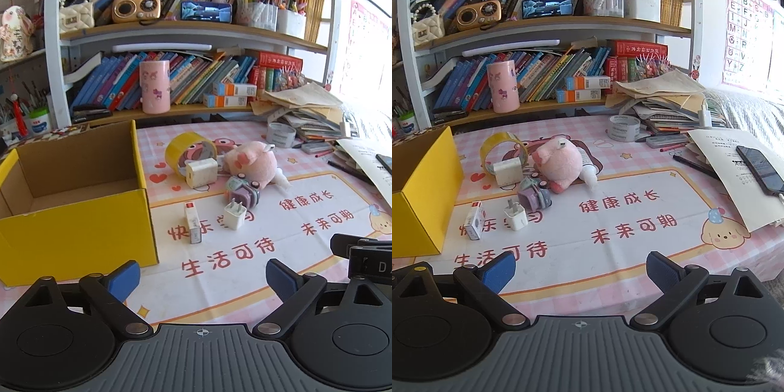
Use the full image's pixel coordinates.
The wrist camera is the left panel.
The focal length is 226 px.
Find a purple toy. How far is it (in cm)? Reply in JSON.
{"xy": [244, 191], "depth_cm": 34.3}
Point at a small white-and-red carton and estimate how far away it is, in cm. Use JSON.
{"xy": [193, 223], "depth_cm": 29.3}
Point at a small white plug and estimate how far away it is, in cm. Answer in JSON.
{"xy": [235, 215], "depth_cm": 31.2}
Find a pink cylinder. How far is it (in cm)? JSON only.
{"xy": [155, 87], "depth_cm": 56.1}
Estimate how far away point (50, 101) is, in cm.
52.0
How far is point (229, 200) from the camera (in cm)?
37.8
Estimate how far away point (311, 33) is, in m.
0.59
